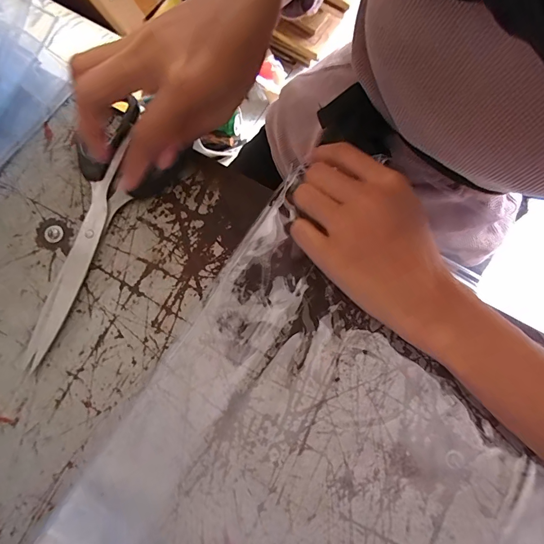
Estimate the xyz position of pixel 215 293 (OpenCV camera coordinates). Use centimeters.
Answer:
(-3.8, 1.4, 23.8)

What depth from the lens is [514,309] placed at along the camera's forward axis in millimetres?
1265

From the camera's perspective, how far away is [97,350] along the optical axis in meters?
0.230

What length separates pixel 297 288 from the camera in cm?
24.0

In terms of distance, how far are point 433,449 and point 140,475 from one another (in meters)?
0.182

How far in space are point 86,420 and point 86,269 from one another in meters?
0.096

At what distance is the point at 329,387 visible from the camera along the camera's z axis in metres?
0.228

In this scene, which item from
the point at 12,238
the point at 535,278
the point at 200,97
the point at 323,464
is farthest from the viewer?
the point at 535,278

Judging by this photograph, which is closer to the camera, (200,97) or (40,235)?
(200,97)

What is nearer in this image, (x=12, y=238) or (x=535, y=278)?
(x=12, y=238)

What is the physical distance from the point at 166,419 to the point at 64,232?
0.472ft

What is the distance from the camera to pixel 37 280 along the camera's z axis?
23.7 centimetres

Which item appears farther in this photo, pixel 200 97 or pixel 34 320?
pixel 34 320

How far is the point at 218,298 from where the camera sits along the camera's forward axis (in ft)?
0.778

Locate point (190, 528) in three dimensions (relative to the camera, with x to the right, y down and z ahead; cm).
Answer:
(-4.9, 15.3, 21.2)

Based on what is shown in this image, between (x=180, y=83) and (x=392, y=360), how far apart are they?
0.209 metres

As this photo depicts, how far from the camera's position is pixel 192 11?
0.199 m

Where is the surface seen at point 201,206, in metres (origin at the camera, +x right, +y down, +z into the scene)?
(-0.050, -0.047, 0.251)

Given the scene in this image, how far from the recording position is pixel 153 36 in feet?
0.610

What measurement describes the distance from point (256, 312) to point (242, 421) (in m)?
0.069

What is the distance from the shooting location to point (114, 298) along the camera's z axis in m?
0.236

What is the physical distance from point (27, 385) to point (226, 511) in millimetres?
147

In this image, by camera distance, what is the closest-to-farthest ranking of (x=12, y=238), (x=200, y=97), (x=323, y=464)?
(x=200, y=97), (x=323, y=464), (x=12, y=238)
